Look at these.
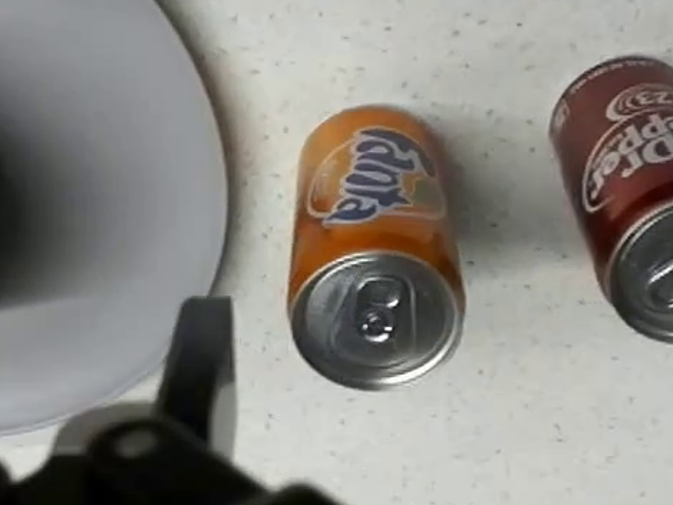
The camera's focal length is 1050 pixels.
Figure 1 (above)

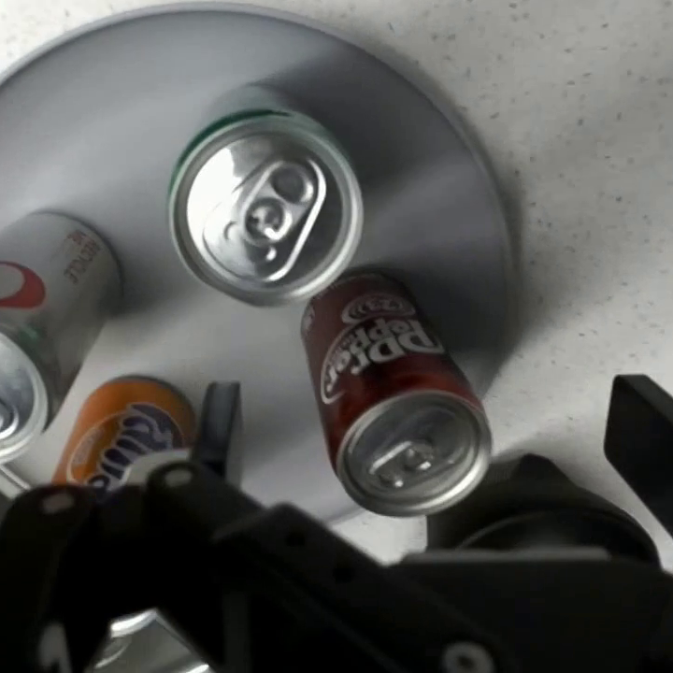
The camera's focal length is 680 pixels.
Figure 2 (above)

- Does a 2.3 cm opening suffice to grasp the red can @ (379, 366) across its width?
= nope
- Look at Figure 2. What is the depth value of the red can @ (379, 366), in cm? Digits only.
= 24
